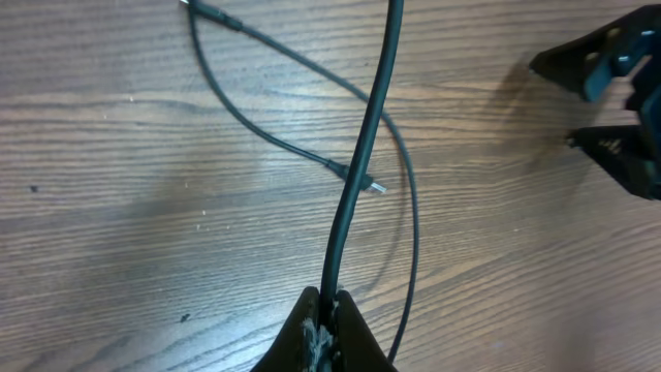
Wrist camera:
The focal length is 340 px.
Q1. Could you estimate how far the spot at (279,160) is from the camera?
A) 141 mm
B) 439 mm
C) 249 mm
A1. C

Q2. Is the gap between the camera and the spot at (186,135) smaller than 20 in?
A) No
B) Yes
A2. B

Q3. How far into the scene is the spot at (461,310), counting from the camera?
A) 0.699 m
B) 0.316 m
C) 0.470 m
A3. B

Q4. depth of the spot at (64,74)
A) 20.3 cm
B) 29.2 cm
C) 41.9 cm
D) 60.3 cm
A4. A

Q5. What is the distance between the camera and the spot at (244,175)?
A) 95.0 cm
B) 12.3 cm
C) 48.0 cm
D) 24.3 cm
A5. D

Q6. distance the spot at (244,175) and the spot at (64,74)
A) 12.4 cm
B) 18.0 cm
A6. A

